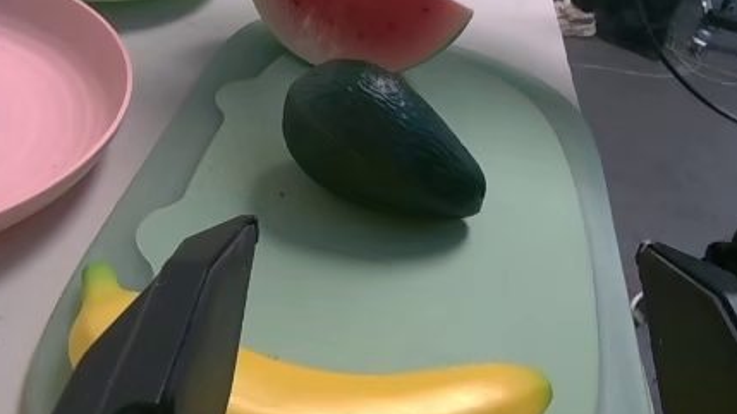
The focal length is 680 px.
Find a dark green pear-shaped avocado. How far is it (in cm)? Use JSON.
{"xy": [366, 138], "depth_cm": 26.5}
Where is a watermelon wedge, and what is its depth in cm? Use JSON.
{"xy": [332, 4], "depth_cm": 32.2}
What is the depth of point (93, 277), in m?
0.22
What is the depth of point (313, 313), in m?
0.25
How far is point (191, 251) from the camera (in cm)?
10.6
